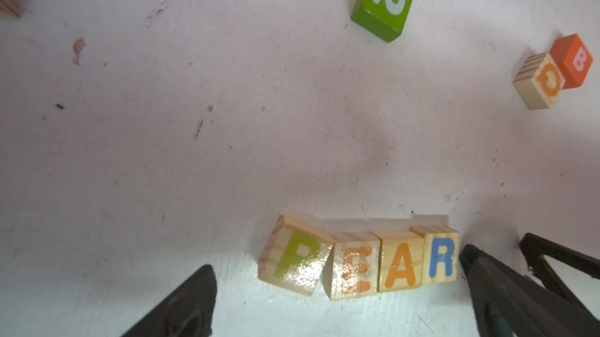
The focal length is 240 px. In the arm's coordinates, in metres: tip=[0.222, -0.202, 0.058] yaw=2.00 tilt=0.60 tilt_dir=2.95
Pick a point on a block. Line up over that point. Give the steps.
Block: at (299, 247)
Where the gripper would land: (308, 245)
Error right in the image ≈ -0.005 m
Error up in the image ≈ -0.001 m
Image right, in the arm's axes = (cos(yaw), sin(yaw)) = (cos(2.00), sin(2.00)) = (-0.416, 0.909)
Image up, in the arm's axes = (-sin(yaw), cos(yaw)) = (-0.909, -0.416)
Move = error right × image right + error up × image up = -0.005 × (-0.416, 0.909) + (-0.001) × (-0.909, -0.416) = (0.003, -0.004) m
New position = tip + move = (0.222, -0.202) + (0.003, -0.004) = (0.225, -0.206) m
Distance to move = √(0.003² + (-0.004)²) = 0.005 m
Lined up before moving (within 0.02 m)? 0.005 < 0.02, so yes
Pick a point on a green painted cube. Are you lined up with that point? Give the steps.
Green painted cube: at (381, 9)
Where the gripper would land: (308, 245)
Error right in the image ≈ 0.043 m
Error up in the image ≈ 0.120 m
Image right, in the arm's axes = (cos(yaw), sin(yaw)) = (cos(2.00), sin(2.00)) = (-0.416, 0.909)
Image up, in the arm's axes = (-sin(yaw), cos(yaw)) = (-0.909, -0.416)
Move = error right × image right + error up × image up = 0.043 × (-0.416, 0.909) + 0.120 × (-0.909, -0.416) = (-0.127, -0.011) m
New position = tip + move = (0.222, -0.202) + (-0.127, -0.011) = (0.095, -0.213) m
Distance to move = √((-0.127)² + (-0.011)²) = 0.127 m
Lined up (within 0.02 m)? 0.127 ≥ 0.02, so no
